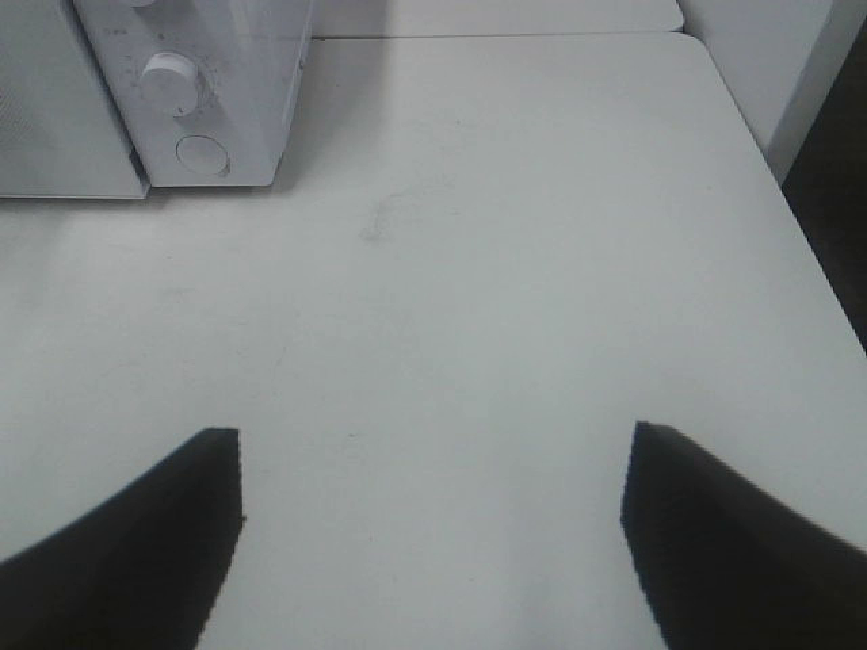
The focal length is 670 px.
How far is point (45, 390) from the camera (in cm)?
42.8
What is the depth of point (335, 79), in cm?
65.5
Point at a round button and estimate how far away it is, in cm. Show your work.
Position in the image: (170, 81)
Opposite edges: (158, 111), (186, 57)
Apparent span = sqrt((186 - 158)**2 + (111 - 57)**2) = 61 px
True span ~ 4.1 cm
Depth = focal length * true span / apparent span = 670 * 4.1 / 61 = 45.0 cm
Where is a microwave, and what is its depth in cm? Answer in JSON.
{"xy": [130, 98], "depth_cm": 46.6}
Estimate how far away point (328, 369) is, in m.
0.437
